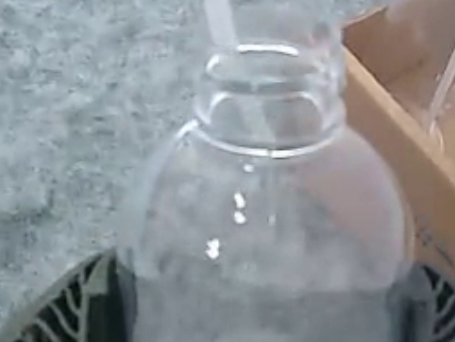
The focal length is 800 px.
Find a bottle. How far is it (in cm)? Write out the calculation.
Pixel: (228, 305)
Endpoints: (124, 280), (400, 280)
Span in the image = 400 - 124 = 276 px
Physical span ~ 4.2 cm
Distance = focal length * physical span / span in the image = 800 * 4.2 / 276 = 12.2 cm
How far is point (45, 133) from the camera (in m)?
0.265
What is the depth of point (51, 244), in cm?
24.2
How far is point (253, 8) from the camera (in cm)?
32.3
